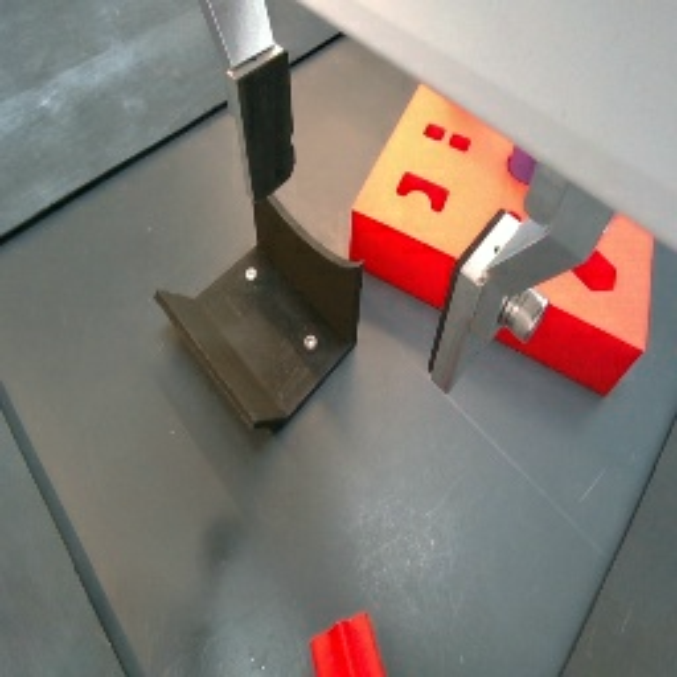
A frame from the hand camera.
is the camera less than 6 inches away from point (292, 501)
Nope.
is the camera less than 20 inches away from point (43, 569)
Yep.
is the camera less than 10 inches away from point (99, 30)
Nope.
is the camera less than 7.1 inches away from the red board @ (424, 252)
Nope.
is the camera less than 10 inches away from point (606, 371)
Nope.
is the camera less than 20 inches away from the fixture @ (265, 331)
Yep.
